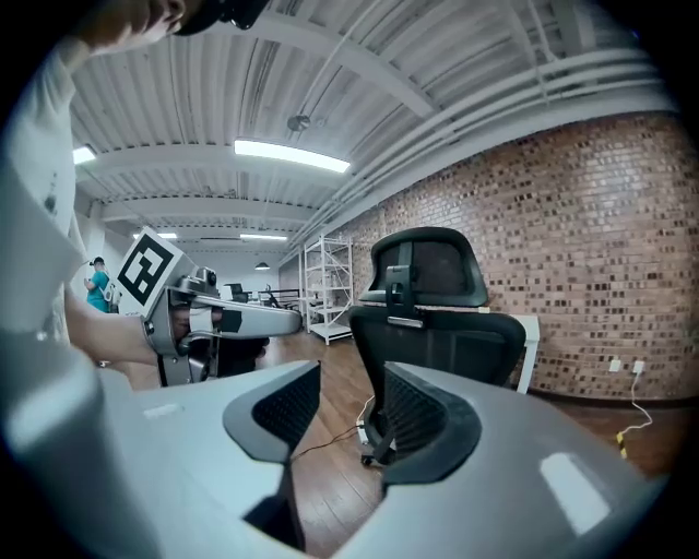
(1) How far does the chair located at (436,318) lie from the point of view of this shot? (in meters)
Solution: The chair located at (436,318) sits about 0.341 m away.
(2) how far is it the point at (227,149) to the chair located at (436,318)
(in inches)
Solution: Straight line: 111.8 in.
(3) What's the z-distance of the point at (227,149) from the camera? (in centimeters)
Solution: The camera is 154.0 cm from the point at (227,149).
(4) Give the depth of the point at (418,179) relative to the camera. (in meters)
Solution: Around 1.892 m.
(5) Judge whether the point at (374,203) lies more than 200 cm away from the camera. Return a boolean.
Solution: True
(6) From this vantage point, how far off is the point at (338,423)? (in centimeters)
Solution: Depth: 109.4 cm.
